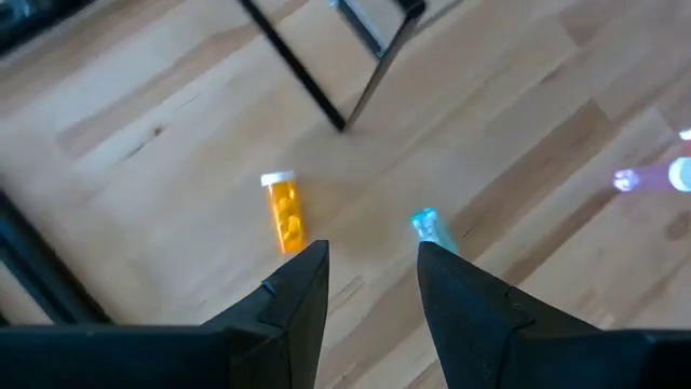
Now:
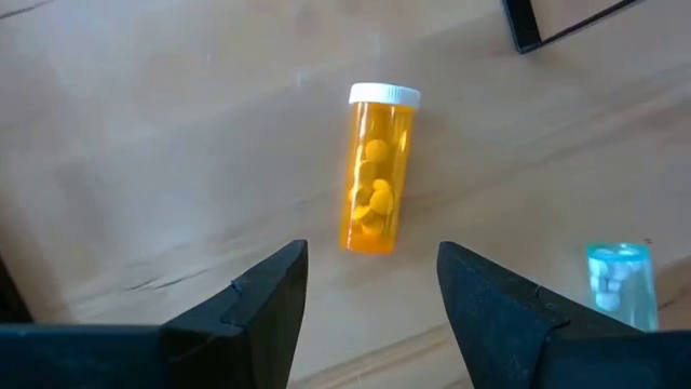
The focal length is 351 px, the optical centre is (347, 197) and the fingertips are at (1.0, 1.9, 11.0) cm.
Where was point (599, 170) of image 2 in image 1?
[401, 177]
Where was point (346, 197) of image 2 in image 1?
[277, 230]
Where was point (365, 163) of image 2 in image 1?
[280, 211]
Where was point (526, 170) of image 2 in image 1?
[365, 188]
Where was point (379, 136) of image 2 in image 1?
[283, 197]
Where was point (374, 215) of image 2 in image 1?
[292, 234]
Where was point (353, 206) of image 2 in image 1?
[281, 233]
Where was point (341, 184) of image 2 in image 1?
[273, 225]
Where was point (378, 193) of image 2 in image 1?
[291, 223]
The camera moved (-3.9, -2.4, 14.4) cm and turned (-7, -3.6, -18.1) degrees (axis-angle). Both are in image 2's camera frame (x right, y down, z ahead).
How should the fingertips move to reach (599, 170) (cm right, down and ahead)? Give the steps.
Match in image 1: (401, 177)
Lens distortion: small
With the camera's turn undone = (401, 177) rotated by (7, 3.6, 18.1) degrees = (435, 156)
Parallax in x = 435 − 599 = -164 px
Pixels from centre = 435 − 347 = 88 px
Depth = (focal length × move right − pixels from centre × move ahead) / parallax = (351 × (-3.9) − 88 × 14.4) / (-164) = (-1368.9 − 1267.2) / (-164) = -2636.1 / (-164) = 16.1 cm
Right of the camera ≈ 11.7 cm
Down from the camera ≈ -1.3 cm
Offset = (right, down, depth) − fingertips = (11.7, -1.3, 16.1) − (1.0, 1.9, 11.0) = (10.7, -3.2, 5.1) cm
Is that point where the fingertips would close? no
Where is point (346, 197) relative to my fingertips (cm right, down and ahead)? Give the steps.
Match in image 1: (277, 230)
Lens distortion: small
With the camera's turn undone = (277, 230) rotated by (7, 3.6, 18.1) degrees = (299, 168)
Parallax in x = 299 − 346 = -47 px
Pixels from centre = 299 − 347 = -48 px
Depth = (focal length × move right − pixels from centre × move ahead) / parallax = (351 × (-3.9) − (-48) × 14.4) / (-47) = (-1368.9 − (-691.2)) / (-47) = -677.7 / (-47) = 14.4 cm
Right of the camera = (x − centre x) × depth / focal length = (346 − 347) × 14.4 / 351 = 0.0 cm
Down from the camera = (y − centre y) × depth / focal length = (197 − 197) × 14.4 / 351 = 0.0 cm
Offset = (right, down, depth) − fingertips = (0.0, 0.0, 14.4) − (1.0, 1.9, 11.0) = (-1.0, -1.9, 3.4) cm
Is that point where the fingertips would close? no
